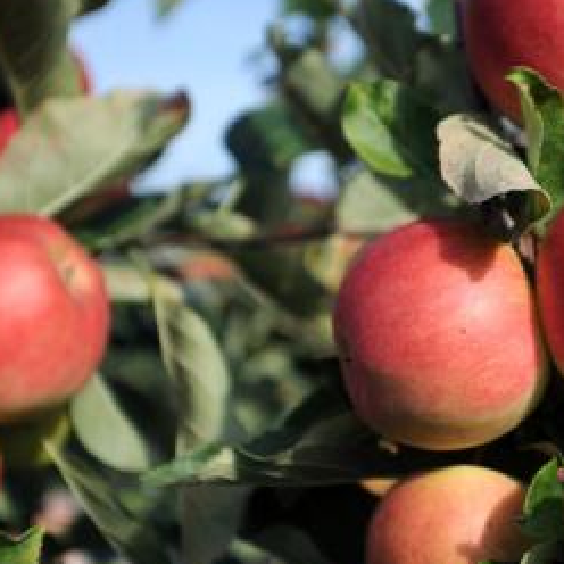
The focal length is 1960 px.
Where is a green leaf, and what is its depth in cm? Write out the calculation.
Pixel: (296, 451)
Endpoints: (144, 476), (437, 455)
Size in the image = sqrt((437 - 144)^2 + (476 - 455)^2) = 294 px
True size: about 8.5 cm
Depth = focal length * true size / size in the image = 1960 * 8.5 / 294 = 56.7 cm
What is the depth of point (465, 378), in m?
0.519
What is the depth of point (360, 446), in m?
0.572
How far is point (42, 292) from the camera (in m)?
0.643
